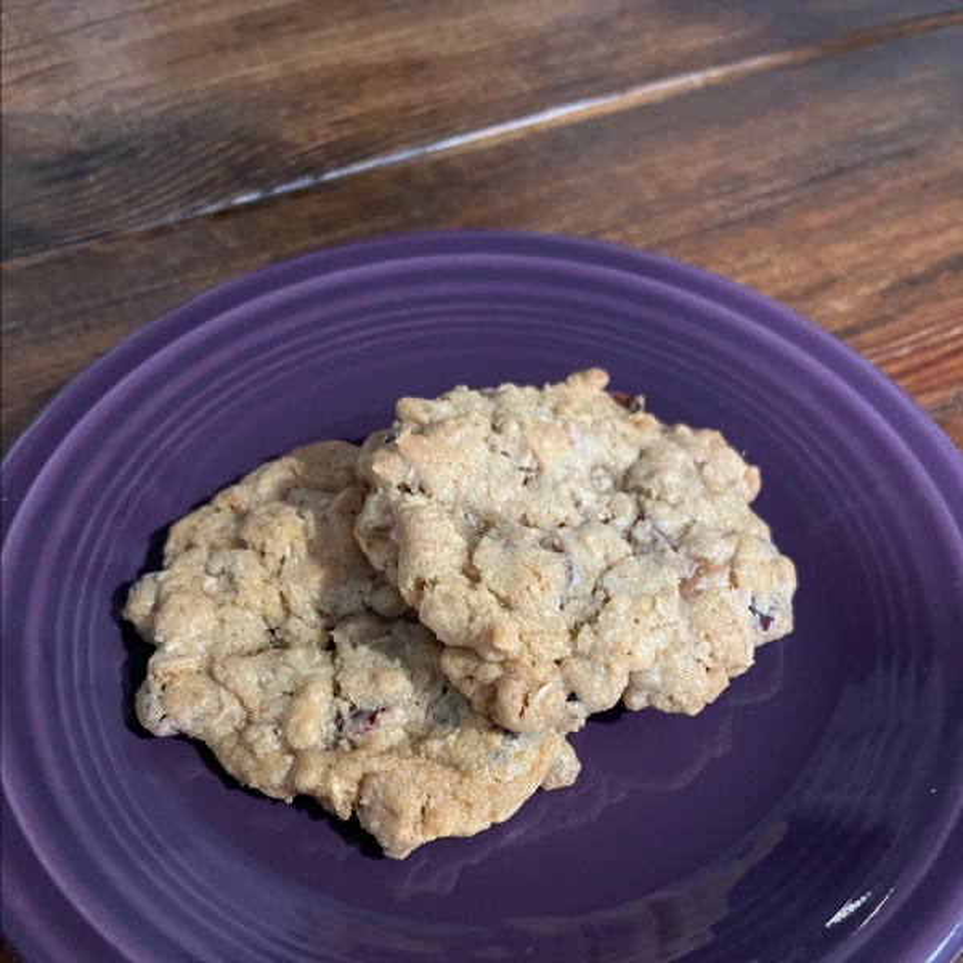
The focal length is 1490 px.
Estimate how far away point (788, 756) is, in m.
0.26
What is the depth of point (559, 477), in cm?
25.6
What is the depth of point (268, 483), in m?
0.28
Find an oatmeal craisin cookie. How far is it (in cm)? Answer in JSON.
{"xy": [321, 666], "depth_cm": 25.3}
